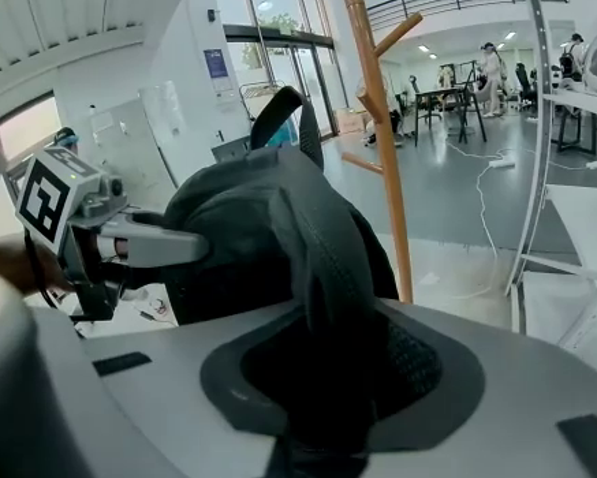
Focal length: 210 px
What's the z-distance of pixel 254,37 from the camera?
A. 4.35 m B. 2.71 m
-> B
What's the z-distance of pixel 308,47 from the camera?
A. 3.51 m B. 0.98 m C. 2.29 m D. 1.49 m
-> A
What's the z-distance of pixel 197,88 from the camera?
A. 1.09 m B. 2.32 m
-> B
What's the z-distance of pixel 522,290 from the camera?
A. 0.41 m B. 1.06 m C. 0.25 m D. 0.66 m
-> D
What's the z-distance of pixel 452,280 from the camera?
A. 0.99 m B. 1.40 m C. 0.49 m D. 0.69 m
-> A
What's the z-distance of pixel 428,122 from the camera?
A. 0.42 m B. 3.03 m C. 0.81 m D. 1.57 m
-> B
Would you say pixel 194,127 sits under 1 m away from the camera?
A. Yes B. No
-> B
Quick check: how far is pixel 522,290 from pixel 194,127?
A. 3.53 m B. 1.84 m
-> A
